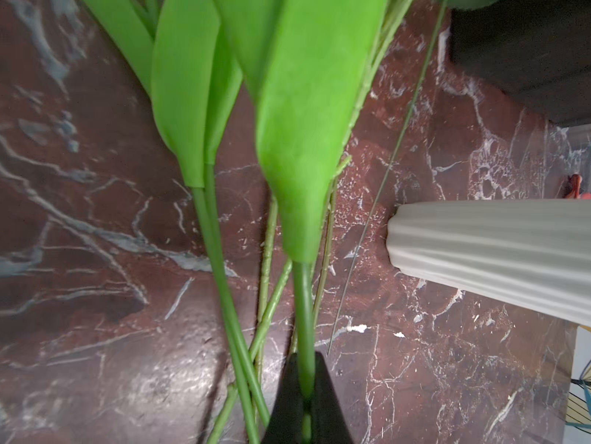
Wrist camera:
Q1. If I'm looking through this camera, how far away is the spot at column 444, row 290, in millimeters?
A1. 250 millimeters from the camera.

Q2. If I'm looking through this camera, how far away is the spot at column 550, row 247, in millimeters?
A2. 110 millimeters from the camera.

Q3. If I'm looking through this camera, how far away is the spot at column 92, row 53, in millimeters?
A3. 106 millimeters from the camera.

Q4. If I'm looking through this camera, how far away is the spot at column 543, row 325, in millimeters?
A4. 416 millimeters from the camera.

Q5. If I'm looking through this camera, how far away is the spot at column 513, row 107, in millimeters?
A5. 303 millimeters from the camera.

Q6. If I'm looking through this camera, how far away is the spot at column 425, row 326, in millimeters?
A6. 237 millimeters from the camera.

